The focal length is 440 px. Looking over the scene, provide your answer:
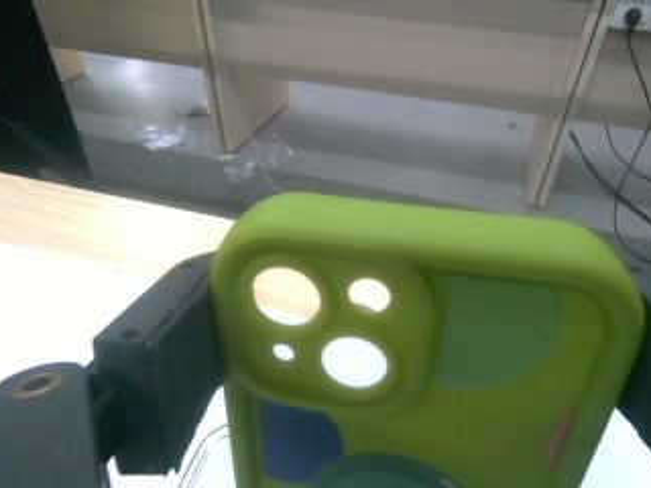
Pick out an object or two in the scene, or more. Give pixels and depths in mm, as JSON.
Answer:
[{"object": "lime-green phone case", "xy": [430, 346], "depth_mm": 80}]

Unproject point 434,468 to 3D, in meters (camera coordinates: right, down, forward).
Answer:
(0.023, 0.047, 0.090)

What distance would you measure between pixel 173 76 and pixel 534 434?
2705 mm

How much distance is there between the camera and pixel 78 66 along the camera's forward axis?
2464 mm

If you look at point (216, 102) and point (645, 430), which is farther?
point (216, 102)

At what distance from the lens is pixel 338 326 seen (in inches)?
3.27

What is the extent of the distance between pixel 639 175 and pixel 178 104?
6.739 ft

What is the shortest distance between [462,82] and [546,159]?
37.3 centimetres

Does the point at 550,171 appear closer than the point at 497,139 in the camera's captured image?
Yes

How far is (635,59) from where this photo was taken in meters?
1.12

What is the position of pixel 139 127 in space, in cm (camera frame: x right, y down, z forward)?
(-80.1, -50.6, 197.8)

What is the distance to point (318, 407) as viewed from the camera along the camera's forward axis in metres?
0.09

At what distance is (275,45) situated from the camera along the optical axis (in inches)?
59.32

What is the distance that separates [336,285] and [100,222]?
0.35m

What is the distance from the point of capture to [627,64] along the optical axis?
1.14m

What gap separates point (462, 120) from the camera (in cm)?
206.5

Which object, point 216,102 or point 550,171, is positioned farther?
point 216,102

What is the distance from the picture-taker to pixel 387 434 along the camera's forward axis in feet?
0.29
